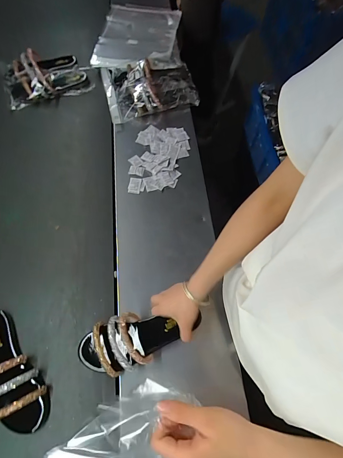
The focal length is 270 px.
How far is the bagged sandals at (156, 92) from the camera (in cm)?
86.1
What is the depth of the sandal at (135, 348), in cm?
52.0
